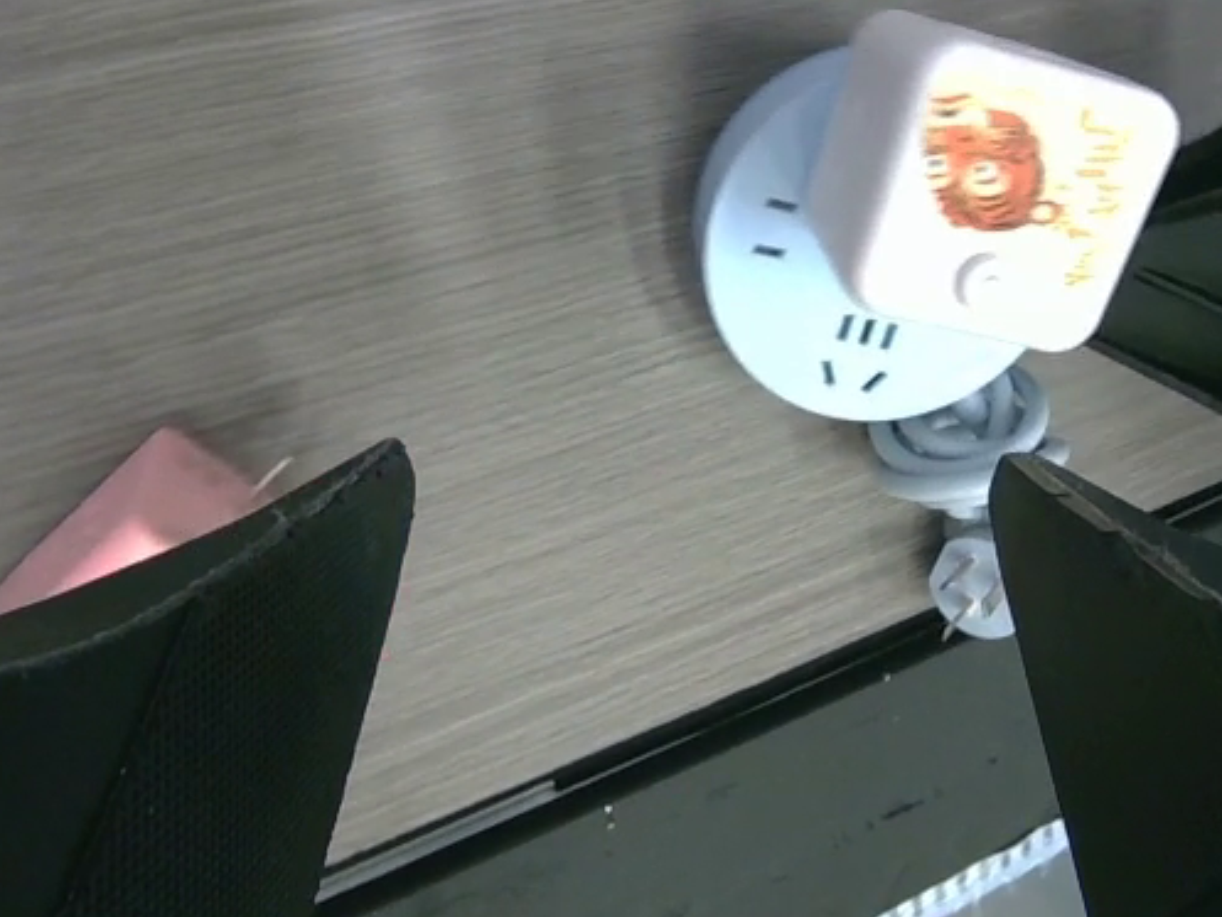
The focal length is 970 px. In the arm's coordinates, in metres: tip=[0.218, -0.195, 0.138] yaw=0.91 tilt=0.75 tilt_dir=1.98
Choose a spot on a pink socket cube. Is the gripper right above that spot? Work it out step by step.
Pink socket cube: pixel (170, 495)
Going straight down, the gripper lands at: (522, 316)
Gap right in the picture: about -0.086 m
Gap up in the picture: about -0.028 m
Picture right, in the arm's axes = (cos(yaw), sin(yaw)) = (cos(0.91), sin(0.91)) = (0.614, 0.790)
Picture up, in the arm's axes = (-sin(yaw), cos(yaw)) = (-0.790, 0.614)
Move = gap right * picture right + gap up * picture up = -0.086 * (0.614, 0.790) + (-0.028) * (-0.790, 0.614) = (-0.031, -0.085) m
Goal = tip + move = (0.218, -0.195) + (-0.031, -0.085) = (0.187, -0.280) m
Length of the move = sqrt((-0.031)^2 + (-0.085)^2) = 0.090 m
Lined up (within 0.02 m)? 0.090 >= 0.02, so no
